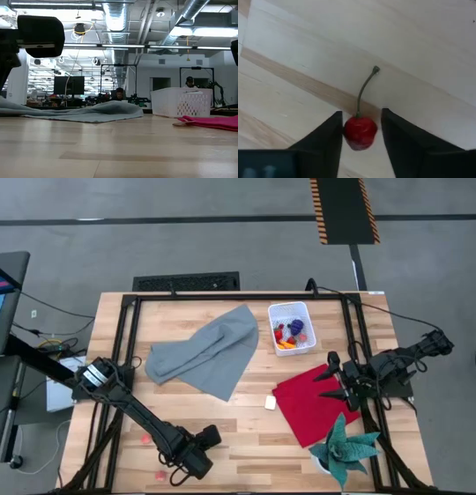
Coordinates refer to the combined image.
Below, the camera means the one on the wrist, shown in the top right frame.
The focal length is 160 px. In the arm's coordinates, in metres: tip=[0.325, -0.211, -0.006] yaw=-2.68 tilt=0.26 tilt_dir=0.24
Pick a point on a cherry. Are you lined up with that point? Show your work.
Cherry: at (360, 133)
Going straight down, the gripper lands at: (360, 117)
Offset right in the picture ≈ 0.002 m
Offset up in the picture ≈ -0.001 m
Picture right, in the arm's axes = (cos(yaw), sin(yaw)) = (cos(-2.68), sin(-2.68)) = (-0.895, -0.445)
Picture up, in the arm's axes = (-sin(yaw), cos(yaw)) = (0.445, -0.895)
Move = offset right × picture right + offset up × picture up = 0.002 × (-0.895, -0.445) + (-0.001) × (0.445, -0.895) = (-0.002, 0.000) m
Target = tip + move = (0.325, -0.211) + (-0.002, 0.000) = (0.323, -0.211) m
Distance to move = √((-0.002)² + 0.000²) = 0.002 m
Lined up (within 0.02 m)? 0.002 < 0.02, so yes
